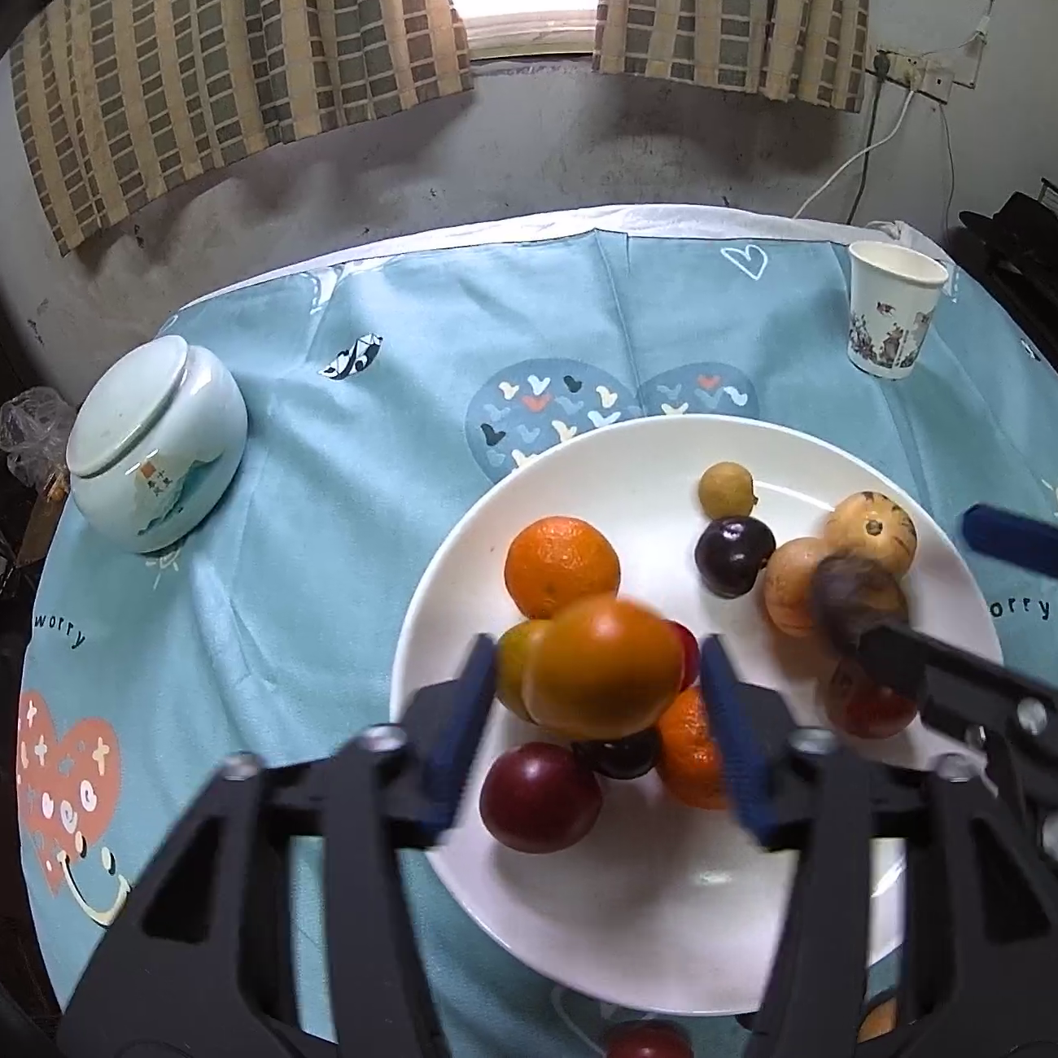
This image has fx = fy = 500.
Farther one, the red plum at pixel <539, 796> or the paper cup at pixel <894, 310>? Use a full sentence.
Comparing the red plum at pixel <539, 796> with the paper cup at pixel <894, 310>, the object at greater depth is the paper cup.

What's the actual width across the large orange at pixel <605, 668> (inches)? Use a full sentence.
The width across the large orange at pixel <605, 668> works out to 1.5 inches.

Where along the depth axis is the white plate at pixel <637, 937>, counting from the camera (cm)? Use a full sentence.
From the lens, the white plate at pixel <637, 937> is about 13.0 centimeters away.

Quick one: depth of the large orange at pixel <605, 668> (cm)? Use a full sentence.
The camera sees the large orange at pixel <605, 668> at a depth of 10.4 centimeters.

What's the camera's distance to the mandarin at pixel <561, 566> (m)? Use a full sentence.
The mandarin at pixel <561, 566> has a depth from the camera of 0.180 meters.

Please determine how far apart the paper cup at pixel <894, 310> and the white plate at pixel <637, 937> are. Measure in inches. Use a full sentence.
Measured in 3D, the distance from the paper cup at pixel <894, 310> to the white plate at pixel <637, 937> is 13.9 inches.

